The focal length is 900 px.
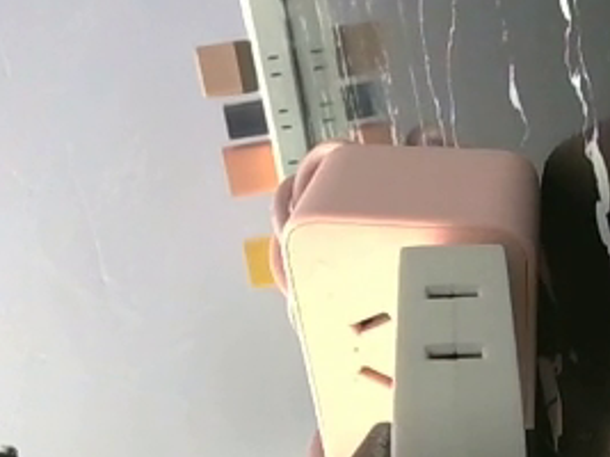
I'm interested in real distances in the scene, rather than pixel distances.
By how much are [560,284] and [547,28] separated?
47mm

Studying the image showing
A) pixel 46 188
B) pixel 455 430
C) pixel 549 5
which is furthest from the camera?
pixel 46 188

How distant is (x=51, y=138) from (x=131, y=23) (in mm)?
128

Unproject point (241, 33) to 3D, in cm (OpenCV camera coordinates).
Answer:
(-5.5, -17.9, 87.8)

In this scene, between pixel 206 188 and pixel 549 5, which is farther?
pixel 206 188

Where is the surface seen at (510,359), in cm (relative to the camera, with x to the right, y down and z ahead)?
(2.8, 1.8, 11.7)

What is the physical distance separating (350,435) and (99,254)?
0.758 meters

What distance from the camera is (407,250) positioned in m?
0.138

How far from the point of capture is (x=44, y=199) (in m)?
0.899

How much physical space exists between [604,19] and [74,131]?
0.809m

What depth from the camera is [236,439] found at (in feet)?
3.094

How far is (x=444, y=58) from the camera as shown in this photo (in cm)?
22.4

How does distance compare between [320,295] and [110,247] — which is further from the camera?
[110,247]

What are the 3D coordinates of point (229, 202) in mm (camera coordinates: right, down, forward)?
(-69, -24, 902)

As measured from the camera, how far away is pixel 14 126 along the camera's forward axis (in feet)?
2.916

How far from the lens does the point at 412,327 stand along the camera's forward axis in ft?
0.411

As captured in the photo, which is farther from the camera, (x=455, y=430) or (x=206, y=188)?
(x=206, y=188)

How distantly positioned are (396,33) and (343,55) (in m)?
0.145

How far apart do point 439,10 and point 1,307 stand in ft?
2.534

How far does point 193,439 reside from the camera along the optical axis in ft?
3.087

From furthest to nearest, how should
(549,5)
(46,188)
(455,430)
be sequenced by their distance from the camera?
(46,188), (549,5), (455,430)

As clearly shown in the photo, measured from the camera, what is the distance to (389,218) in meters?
0.146

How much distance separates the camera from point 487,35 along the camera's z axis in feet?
0.599
